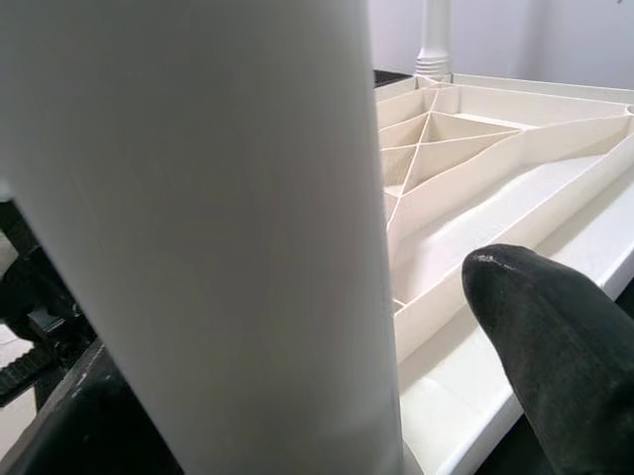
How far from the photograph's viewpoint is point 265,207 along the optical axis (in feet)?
0.191

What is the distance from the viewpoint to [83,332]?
0.520ft

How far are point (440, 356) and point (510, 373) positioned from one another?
76mm

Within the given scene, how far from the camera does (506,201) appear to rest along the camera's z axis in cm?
25.5

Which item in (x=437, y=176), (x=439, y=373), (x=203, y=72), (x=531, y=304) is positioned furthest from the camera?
(x=437, y=176)

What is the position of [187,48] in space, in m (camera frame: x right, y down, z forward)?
(-0.015, -0.021, 0.046)

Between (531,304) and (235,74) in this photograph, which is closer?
(235,74)

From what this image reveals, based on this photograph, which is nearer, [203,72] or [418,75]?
[203,72]

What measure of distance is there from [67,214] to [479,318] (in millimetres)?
79

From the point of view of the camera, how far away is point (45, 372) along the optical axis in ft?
0.506

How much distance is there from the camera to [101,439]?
0.063m

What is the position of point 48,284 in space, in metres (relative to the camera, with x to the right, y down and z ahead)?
(-0.100, 0.020, 0.149)

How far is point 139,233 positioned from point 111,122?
14 mm

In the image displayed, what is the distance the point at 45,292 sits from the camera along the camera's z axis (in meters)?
0.148

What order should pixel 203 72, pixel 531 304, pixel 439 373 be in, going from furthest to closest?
1. pixel 439 373
2. pixel 531 304
3. pixel 203 72

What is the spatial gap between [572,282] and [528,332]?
0.012 meters

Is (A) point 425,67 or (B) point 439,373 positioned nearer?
(B) point 439,373

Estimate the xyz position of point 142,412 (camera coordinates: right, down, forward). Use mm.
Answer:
(-27, 28, 62)

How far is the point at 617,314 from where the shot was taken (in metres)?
0.064

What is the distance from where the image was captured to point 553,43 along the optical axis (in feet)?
1.733

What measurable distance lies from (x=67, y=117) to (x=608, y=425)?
83 millimetres

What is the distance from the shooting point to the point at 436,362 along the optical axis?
15.1cm
